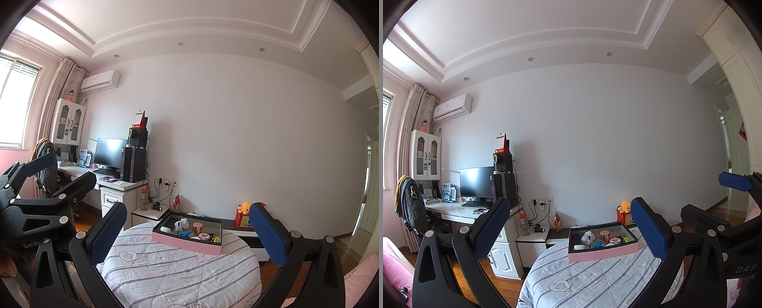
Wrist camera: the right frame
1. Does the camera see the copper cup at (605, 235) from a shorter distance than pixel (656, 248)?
No
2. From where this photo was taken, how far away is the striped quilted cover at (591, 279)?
About 0.33m
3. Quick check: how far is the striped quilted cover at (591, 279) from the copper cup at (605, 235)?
About 0.27m
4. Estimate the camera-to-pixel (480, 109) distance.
About 1.79m
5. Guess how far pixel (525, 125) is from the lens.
About 1.74m
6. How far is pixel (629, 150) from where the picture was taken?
About 1.70m
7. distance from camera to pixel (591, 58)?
About 1.73m
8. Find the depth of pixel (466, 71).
About 1.48m
